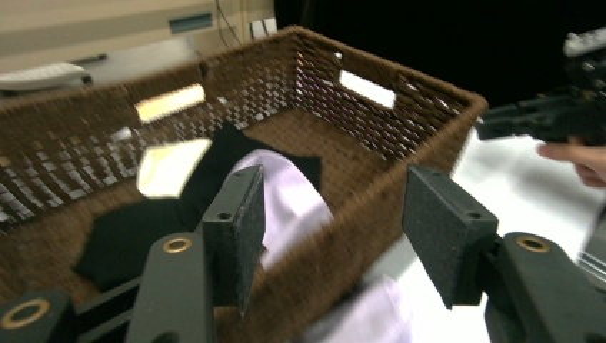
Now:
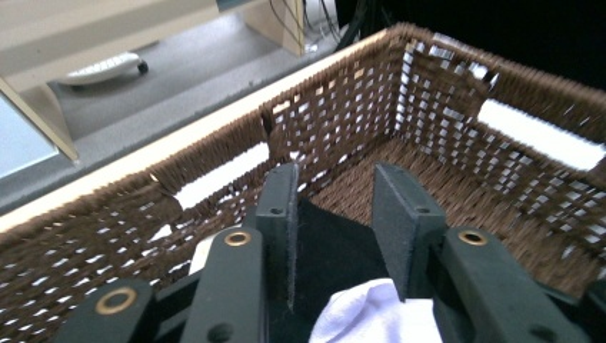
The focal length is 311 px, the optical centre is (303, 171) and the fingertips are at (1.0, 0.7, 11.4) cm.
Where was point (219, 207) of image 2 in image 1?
[165, 124]
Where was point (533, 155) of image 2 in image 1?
[368, 103]
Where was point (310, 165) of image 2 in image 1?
[232, 110]
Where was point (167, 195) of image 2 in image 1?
[131, 103]
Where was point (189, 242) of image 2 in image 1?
[141, 145]
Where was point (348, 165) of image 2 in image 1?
[262, 120]
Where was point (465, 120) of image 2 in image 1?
[333, 86]
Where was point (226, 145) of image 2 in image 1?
[175, 78]
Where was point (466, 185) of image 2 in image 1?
[340, 133]
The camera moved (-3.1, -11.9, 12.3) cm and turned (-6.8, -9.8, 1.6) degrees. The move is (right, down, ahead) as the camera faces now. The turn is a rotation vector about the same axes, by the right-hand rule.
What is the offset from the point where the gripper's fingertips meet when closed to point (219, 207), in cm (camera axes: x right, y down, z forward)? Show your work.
In image 1: (165, 124)
Lens distortion: small
Without the rotation = (165, 124) rotated by (6.8, 9.8, -1.6) degrees = (221, 92)
Shift in y = 92 - 207 = -115 px
Pixels from centre = 92 - 171 = -79 px
Depth = (focal length * move down - pixels from centre * move ahead) / shift = (311 * (-11.9) - (-79) * 12.3) / (-115) = (-3700.9 - (-971.7)) / (-115) = -2729.2 / (-115) = 23.7 cm
Right of the camera = (x - centre x) * depth / focal length = (219 - 303) * 23.7 / 311 = -6.4 cm
Down from the camera = (y - centre y) * depth / focal length = (207 - 171) * 23.7 / 311 = 2.7 cm
Offset = (right, down, depth) - fingertips = (-6.4, 2.7, 23.7) - (1.0, 0.7, 11.4) = (-7.4, 2.0, 12.3) cm
Would closing now pinch that exact spot? no
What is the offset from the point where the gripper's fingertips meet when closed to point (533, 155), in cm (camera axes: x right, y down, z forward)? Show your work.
In image 1: (368, 103)
Lens distortion: small
Without the rotation = (368, 103) rotated by (6.8, 9.8, -1.6) degrees = (427, 55)
Shift in x = 427 - 533 = -106 px
Pixels from centre = 427 - 303 = 124 px
Depth = (focal length * move right - pixels from centre * move ahead) / shift = (311 * (-3.1) - 124 * 12.3) / (-106) = (-964.1 - 1525.2) / (-106) = -2489.3 / (-106) = 23.5 cm
Right of the camera ≈ 17.6 cm
Down from the camera ≈ -1.3 cm
Offset = (right, down, depth) - fingertips = (17.6, -1.3, 23.5) - (1.0, 0.7, 11.4) = (16.6, -2.0, 12.1) cm
Would closing now pinch that exact spot? no
